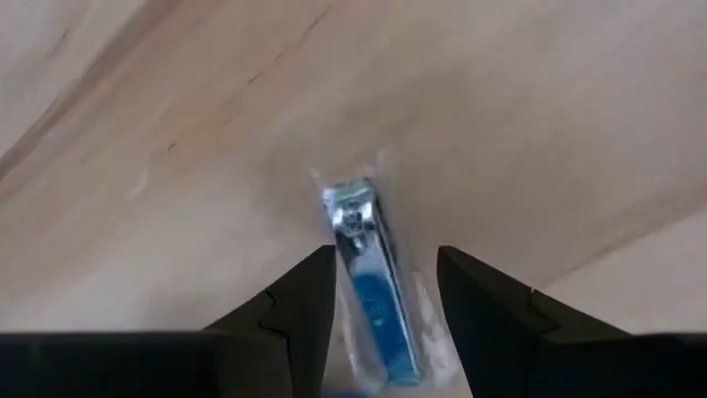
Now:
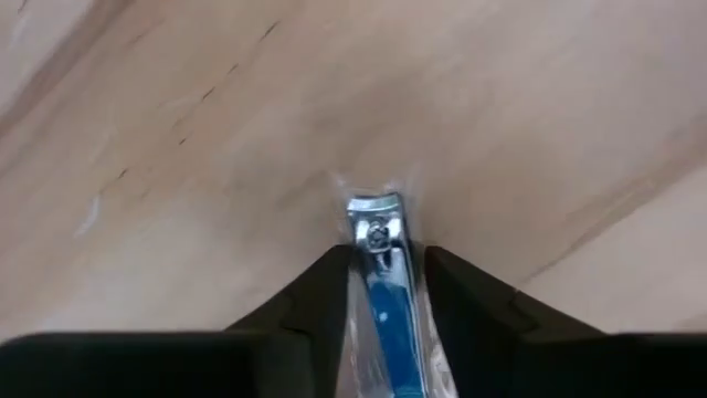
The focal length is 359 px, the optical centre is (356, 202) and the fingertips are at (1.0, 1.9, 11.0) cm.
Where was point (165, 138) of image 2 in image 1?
[211, 117]
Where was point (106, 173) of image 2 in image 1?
[158, 143]
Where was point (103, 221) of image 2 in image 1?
[151, 186]
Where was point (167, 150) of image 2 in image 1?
[212, 128]
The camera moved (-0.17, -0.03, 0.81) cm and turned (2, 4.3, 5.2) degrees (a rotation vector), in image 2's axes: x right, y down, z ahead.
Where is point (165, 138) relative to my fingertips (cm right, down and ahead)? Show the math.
Match in image 1: (211, 117)
Lens distortion: small
Without the rotation = (211, 117) rotated by (-2, -4.3, -5.2) degrees = (173, 142)
Disparity in x = 173 - 165 = 8 px, too small to triangulate
Depth by eye: about 9.3 cm
Right of the camera = (x - centre x) * depth / focal length = (165 - 356) * 9.3 / 359 = -4.9 cm
Down from the camera = (y - centre y) * depth / focal length = (138 - 202) * 9.3 / 359 = -1.7 cm
Offset = (right, down, depth) - fingertips = (-4.9, -1.7, 9.3) - (1.0, 1.9, 11.0) = (-5.9, -3.6, -1.7) cm
Is that point where the fingertips would close? no
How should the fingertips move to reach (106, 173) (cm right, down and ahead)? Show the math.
Match in image 1: (158, 143)
Lens distortion: small, but the shift is too small to rely on once the turn is undone
Depth by eye: about 9.6 cm
Right of the camera = (x - centre x) * depth / focal length = (106 - 356) * 9.6 / 359 = -6.7 cm
Down from the camera = (y - centre y) * depth / focal length = (173 - 202) * 9.6 / 359 = -0.8 cm
Offset = (right, down, depth) - fingertips = (-6.7, -0.8, 9.6) - (1.0, 1.9, 11.0) = (-7.7, -2.7, -1.4) cm
Is that point where the fingertips would close? no
